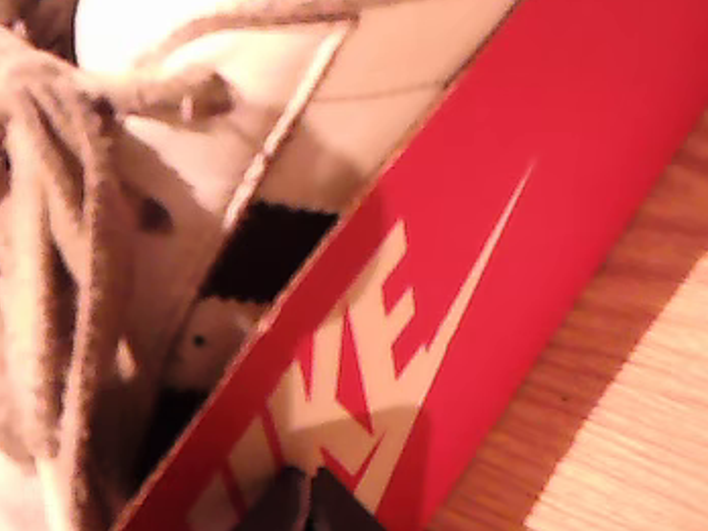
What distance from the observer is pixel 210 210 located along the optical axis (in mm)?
124

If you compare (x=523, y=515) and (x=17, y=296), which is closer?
(x=17, y=296)

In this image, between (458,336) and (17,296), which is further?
(458,336)

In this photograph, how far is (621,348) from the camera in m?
0.197

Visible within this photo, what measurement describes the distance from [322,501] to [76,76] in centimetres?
6.4

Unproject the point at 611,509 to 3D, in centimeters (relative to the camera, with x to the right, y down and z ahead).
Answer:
(4.9, 4.7, 18.0)

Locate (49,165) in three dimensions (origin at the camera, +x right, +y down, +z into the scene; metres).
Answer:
(-0.039, -0.013, 0.118)

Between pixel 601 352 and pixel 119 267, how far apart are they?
0.115m

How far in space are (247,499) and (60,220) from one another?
0.046 m

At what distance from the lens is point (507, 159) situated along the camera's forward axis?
15.2 centimetres

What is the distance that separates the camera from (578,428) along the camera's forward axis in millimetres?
191

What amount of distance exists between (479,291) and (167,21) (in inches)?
2.83

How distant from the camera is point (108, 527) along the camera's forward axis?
0.395 ft

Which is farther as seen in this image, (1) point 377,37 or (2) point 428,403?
(2) point 428,403

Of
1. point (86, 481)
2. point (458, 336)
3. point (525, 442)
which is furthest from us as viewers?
point (525, 442)

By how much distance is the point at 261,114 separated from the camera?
0.123m

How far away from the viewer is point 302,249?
134 millimetres

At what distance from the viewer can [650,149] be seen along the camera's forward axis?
0.203m

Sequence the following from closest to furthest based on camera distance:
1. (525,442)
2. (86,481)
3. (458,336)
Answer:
(86,481)
(458,336)
(525,442)

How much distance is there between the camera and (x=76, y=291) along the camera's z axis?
0.396 ft

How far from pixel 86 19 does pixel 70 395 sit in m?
0.053

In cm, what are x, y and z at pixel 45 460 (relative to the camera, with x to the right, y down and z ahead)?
(-4.0, 2.6, 11.8)
